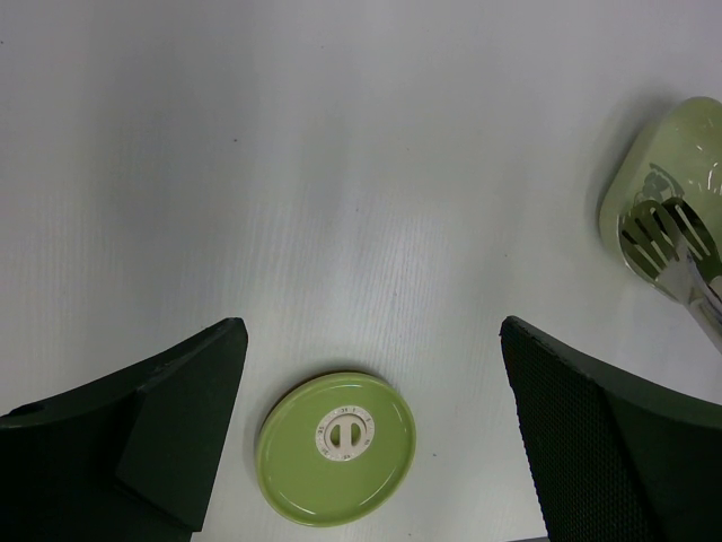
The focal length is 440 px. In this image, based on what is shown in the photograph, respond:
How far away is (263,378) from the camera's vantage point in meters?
0.291

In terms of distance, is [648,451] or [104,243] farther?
[104,243]

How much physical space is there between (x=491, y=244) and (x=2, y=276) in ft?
0.997

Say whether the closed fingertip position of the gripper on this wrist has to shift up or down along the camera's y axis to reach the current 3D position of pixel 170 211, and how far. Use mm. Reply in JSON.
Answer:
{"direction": "up", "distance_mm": 54}

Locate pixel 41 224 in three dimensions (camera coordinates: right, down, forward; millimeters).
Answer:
(-177, -26, 236)

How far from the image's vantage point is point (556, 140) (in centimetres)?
32.7

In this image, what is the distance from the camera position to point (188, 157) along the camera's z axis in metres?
0.253

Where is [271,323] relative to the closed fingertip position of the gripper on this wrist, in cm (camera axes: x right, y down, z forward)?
(-6.3, 1.4, 13.7)

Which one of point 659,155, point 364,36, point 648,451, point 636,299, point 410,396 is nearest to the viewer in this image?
point 648,451

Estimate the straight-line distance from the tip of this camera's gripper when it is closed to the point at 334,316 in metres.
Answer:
0.152

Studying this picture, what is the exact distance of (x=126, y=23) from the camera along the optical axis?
0.231 meters

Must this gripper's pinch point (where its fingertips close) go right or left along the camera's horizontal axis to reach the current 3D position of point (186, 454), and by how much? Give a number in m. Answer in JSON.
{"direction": "left", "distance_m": 0.044}

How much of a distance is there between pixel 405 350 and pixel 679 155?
28.0 cm

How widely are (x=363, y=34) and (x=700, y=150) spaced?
295 mm

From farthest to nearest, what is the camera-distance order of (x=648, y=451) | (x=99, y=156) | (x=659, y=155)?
(x=659, y=155), (x=99, y=156), (x=648, y=451)

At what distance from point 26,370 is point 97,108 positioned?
152 mm

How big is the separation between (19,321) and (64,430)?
23.2cm

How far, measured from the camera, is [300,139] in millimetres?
269

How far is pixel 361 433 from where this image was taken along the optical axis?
0.314 metres

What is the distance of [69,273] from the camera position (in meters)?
0.245

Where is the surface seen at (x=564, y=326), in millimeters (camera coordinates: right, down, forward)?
(164, 46, 364)

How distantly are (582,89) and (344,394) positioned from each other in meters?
0.282

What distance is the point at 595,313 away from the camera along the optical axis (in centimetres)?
37.2

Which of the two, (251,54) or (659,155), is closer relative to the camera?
(251,54)

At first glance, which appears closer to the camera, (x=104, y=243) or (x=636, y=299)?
(x=104, y=243)

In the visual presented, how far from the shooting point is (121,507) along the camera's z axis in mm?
78

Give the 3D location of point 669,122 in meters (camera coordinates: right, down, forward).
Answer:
(0.230, -0.113, 0.330)
